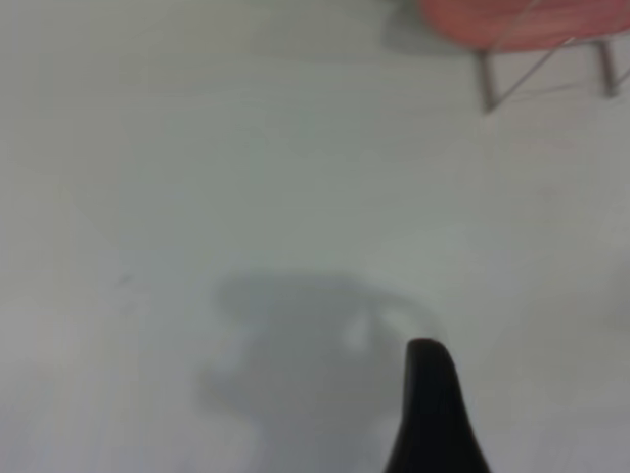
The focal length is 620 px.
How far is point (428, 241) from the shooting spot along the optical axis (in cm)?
43.7

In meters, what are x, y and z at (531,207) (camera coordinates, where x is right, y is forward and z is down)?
(0.151, 0.439, -0.020)

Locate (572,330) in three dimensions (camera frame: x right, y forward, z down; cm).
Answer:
(17.5, 42.7, 6.4)

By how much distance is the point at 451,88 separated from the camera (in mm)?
451

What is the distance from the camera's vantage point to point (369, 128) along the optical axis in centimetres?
44.9

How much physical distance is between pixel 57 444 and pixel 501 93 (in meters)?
0.391

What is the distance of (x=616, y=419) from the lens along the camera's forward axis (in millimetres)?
419

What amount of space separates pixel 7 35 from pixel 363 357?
0.347 metres

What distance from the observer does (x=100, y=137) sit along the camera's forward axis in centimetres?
45.3

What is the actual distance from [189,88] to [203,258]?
124mm

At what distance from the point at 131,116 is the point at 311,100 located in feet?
0.425

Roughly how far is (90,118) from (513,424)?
0.363m

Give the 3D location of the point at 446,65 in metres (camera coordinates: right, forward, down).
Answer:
(0.095, 0.454, -0.124)

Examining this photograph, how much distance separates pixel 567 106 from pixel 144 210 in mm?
308

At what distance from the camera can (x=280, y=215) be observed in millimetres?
442

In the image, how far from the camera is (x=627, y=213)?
43.6cm

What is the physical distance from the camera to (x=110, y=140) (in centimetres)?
45.3

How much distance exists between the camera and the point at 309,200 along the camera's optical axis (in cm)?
44.3
